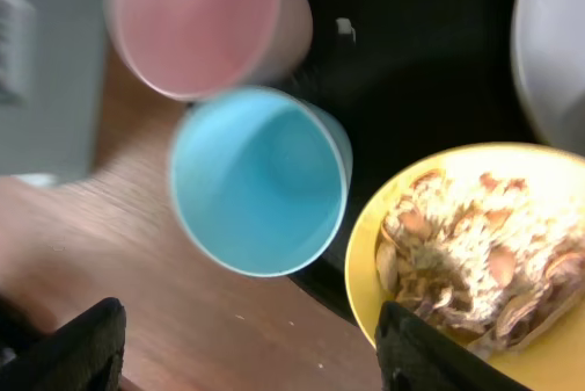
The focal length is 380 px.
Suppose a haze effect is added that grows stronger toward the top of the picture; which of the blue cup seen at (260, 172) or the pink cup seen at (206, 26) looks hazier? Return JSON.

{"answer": "the pink cup"}

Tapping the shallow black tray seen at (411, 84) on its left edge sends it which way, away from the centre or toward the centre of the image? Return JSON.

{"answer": "away from the centre"}

